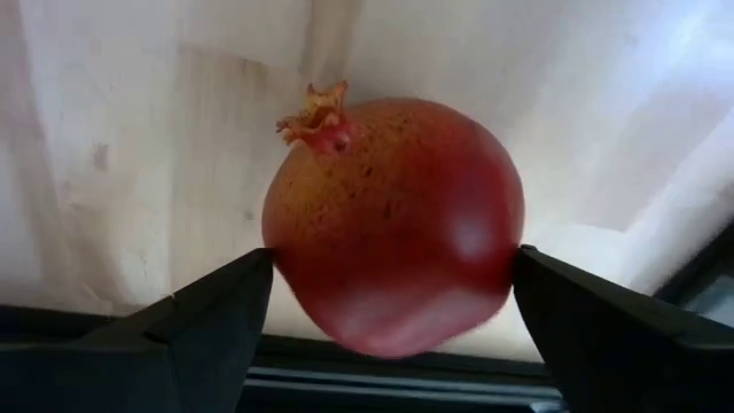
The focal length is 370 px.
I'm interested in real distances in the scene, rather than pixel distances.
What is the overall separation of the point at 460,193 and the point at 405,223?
0.016 m

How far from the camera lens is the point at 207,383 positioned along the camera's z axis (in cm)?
7.1

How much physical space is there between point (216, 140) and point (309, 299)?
79mm

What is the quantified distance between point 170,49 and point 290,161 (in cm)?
6.1

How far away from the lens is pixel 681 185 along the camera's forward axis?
0.182 meters

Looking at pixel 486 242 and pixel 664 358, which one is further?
pixel 486 242

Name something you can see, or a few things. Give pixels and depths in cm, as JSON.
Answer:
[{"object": "pomegranate", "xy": [393, 224], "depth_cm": 9.0}]

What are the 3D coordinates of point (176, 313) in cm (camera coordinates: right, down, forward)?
(-3.4, 2.0, 6.8)

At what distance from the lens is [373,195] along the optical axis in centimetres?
9.2

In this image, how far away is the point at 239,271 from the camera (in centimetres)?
8.8

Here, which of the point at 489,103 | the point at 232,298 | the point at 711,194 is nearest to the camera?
the point at 232,298

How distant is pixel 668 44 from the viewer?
0.464 feet

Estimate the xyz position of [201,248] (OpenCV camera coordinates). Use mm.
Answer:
(-76, 21, 174)

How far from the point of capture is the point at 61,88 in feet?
0.422

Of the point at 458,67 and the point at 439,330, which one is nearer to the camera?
the point at 439,330

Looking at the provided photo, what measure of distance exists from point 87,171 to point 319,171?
0.109 meters

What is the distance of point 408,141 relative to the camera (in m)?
0.096

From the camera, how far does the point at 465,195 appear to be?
9.2 cm
